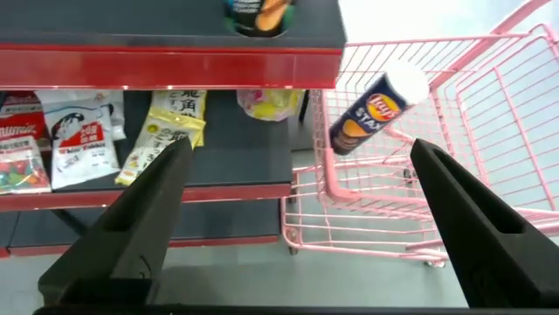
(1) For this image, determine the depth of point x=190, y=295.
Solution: 99.2 cm
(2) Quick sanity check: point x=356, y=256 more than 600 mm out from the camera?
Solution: yes
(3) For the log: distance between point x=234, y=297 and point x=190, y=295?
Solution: 15.0 cm
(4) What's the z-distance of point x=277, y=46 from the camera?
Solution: 25.4 cm
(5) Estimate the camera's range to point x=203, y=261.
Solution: 103.5 cm
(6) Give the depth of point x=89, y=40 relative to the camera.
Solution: 24.2 cm
